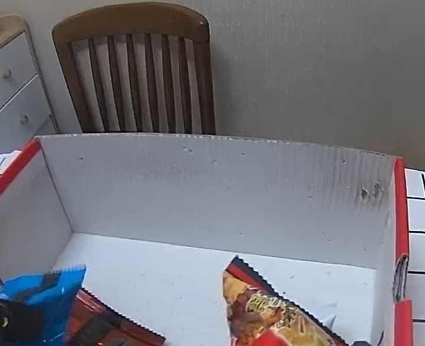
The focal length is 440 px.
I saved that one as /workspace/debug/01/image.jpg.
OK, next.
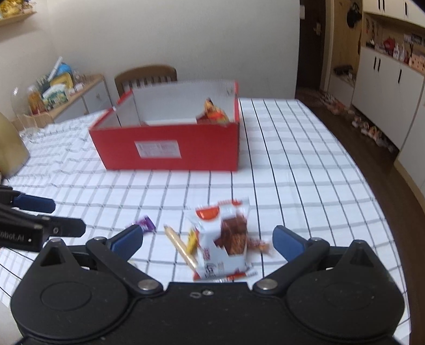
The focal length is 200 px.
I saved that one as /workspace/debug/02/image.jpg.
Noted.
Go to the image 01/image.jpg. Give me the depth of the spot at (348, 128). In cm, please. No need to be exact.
112 cm
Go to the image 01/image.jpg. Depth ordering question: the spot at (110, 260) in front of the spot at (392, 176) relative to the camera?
Nope
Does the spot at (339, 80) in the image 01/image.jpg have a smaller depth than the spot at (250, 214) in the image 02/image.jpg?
Nope
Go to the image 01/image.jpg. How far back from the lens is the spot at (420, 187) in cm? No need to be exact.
39 cm
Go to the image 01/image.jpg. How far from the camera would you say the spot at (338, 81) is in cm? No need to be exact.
105 cm
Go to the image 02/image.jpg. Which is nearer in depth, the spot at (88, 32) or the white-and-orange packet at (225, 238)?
The white-and-orange packet at (225, 238)
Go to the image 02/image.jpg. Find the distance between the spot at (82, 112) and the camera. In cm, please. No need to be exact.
88 cm
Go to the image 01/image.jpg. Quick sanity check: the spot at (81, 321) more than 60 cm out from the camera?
Nope
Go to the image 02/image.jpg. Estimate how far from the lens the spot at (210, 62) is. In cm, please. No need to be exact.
109 cm
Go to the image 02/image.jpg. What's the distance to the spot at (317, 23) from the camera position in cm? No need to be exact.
193 cm
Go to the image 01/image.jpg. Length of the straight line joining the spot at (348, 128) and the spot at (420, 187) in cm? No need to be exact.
76 cm
